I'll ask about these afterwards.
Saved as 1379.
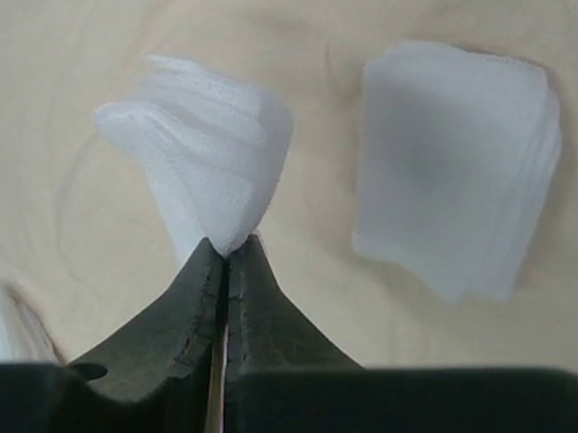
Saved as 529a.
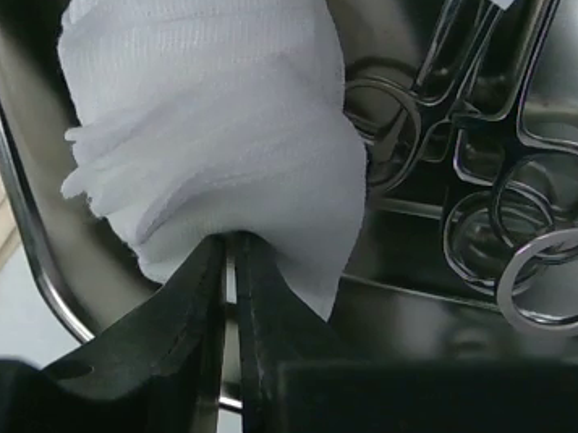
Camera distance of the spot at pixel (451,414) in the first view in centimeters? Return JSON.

{"estimate_cm": 3.4}

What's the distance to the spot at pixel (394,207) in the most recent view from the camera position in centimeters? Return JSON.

{"estimate_cm": 15.1}

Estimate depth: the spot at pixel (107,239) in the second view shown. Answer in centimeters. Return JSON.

{"estimate_cm": 15.8}

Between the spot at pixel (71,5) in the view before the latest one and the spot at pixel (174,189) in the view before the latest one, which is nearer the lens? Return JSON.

{"estimate": "spot at pixel (174,189) in the view before the latest one"}

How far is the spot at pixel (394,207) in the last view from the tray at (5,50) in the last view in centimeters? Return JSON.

{"estimate_cm": 9.1}

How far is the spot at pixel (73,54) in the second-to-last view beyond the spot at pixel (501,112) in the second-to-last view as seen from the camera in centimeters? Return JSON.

{"estimate_cm": 10.2}

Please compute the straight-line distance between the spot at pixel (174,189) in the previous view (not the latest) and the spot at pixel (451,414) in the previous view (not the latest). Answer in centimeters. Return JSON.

{"estimate_cm": 11.6}

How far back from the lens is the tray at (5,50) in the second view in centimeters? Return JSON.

{"estimate_cm": 12.2}

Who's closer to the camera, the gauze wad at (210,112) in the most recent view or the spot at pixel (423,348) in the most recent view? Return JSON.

{"estimate": "gauze wad at (210,112) in the most recent view"}

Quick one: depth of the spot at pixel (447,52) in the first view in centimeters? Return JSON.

{"estimate_cm": 18.4}

